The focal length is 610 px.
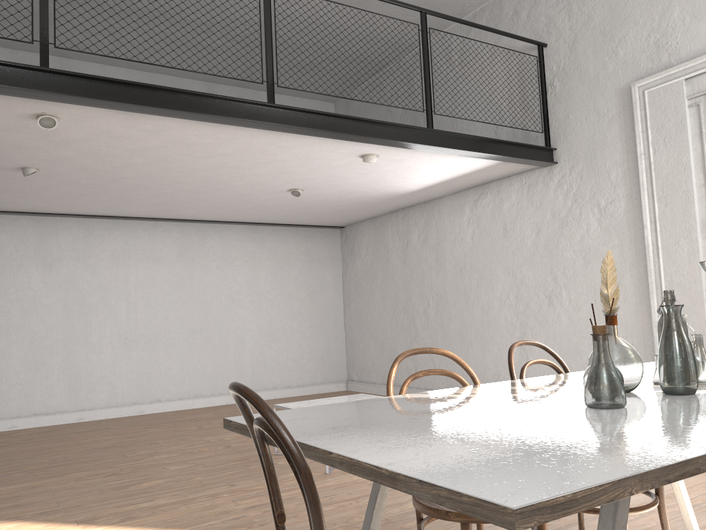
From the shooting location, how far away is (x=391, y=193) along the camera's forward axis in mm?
6997

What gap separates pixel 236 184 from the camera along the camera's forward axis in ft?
20.3

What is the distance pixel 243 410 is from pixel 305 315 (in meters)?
7.57

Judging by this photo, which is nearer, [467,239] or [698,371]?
[698,371]

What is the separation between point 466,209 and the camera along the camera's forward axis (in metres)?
7.01

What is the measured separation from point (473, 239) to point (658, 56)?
2610 mm

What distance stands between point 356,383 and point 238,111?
5.53 meters

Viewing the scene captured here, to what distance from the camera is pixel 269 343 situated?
863 cm

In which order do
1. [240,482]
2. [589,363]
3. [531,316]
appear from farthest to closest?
[531,316]
[240,482]
[589,363]

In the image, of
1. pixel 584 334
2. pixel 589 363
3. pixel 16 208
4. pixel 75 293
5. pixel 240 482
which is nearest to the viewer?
pixel 589 363

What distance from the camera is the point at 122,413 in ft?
24.6

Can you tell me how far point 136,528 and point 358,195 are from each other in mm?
4555

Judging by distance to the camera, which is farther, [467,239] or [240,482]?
[467,239]

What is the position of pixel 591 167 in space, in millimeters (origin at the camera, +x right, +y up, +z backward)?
(2178, 940, -5591)

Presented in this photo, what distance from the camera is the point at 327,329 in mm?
9145

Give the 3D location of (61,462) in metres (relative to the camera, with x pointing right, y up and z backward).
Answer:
(-2.38, -1.57, -4.98)

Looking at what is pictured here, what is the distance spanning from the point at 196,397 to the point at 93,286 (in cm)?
192

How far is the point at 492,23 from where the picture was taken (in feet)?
21.8

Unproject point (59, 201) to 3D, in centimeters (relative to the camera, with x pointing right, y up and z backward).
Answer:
(-314, 74, -654)

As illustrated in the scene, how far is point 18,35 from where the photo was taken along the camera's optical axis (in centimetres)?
694

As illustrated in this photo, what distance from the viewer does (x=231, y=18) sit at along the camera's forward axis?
6785 mm

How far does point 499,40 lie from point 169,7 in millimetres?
3537

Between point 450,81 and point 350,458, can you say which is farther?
point 450,81
